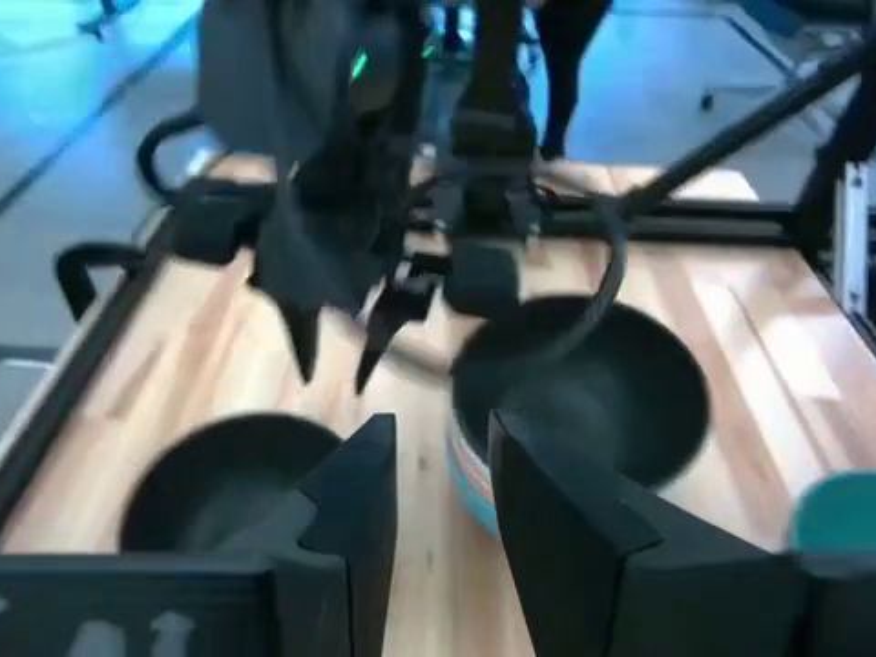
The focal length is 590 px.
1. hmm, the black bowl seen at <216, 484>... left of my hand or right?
left
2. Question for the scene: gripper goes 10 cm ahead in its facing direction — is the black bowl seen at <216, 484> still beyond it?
yes
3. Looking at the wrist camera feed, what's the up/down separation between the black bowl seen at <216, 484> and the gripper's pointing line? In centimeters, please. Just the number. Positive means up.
-18.3
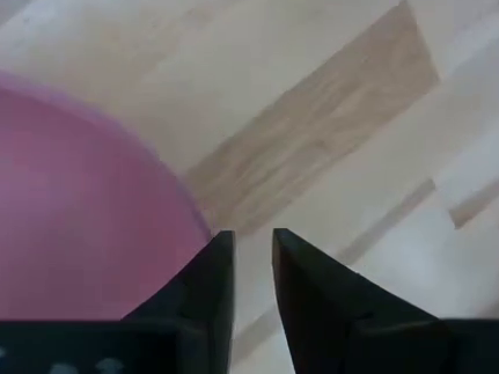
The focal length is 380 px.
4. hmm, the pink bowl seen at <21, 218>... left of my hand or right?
left
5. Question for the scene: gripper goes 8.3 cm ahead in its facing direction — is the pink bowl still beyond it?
no
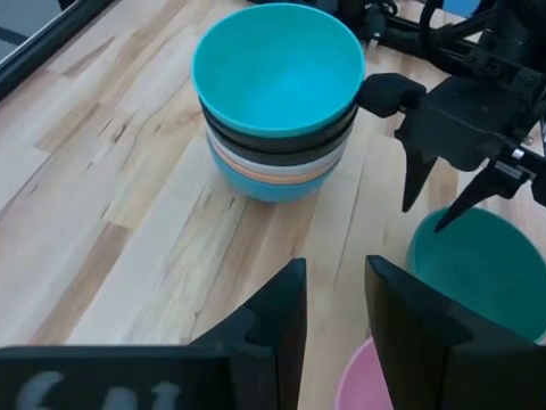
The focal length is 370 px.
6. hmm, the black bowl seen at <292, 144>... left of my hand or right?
left
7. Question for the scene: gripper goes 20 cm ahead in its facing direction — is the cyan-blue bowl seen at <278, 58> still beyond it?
yes
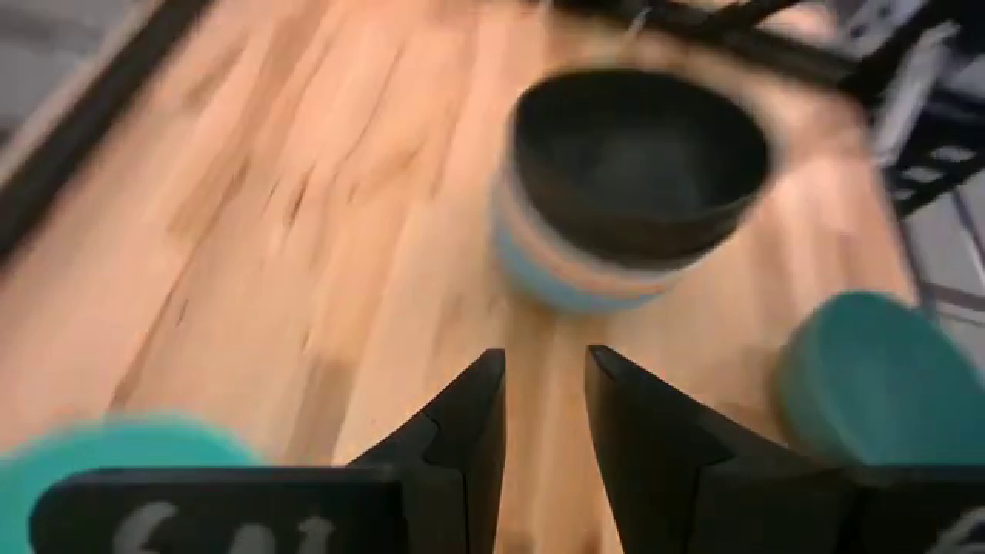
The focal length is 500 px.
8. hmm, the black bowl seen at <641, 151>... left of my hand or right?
right
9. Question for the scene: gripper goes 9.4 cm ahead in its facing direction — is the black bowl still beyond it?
yes
